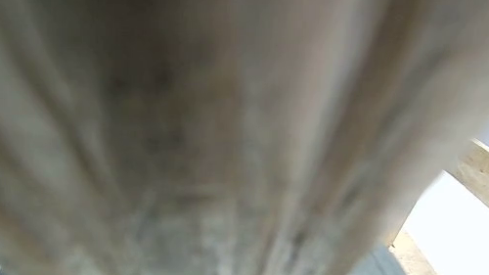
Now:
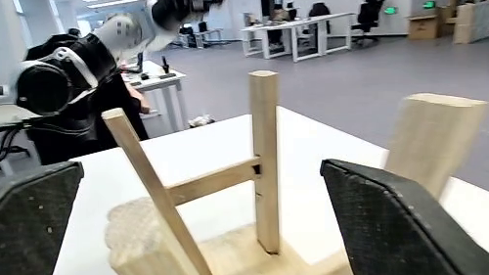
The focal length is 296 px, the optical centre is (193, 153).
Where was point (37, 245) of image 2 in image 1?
on the gripper
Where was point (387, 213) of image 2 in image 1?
on the gripper
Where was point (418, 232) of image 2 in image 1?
on the gripper
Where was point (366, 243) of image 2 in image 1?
on the gripper
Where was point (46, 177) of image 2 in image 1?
on the gripper
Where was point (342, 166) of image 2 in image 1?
on the gripper
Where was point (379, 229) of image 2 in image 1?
on the gripper
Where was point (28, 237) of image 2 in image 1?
on the gripper
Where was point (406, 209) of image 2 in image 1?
on the gripper
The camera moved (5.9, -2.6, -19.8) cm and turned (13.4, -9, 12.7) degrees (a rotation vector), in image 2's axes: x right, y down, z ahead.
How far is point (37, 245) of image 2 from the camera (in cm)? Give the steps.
In image 1: it moves with the camera, so can't triangulate
Estimated depth ≈ 7.5 cm
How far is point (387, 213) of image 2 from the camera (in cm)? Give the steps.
In image 1: it moves with the camera, so can't triangulate
Estimated depth ≈ 6.6 cm
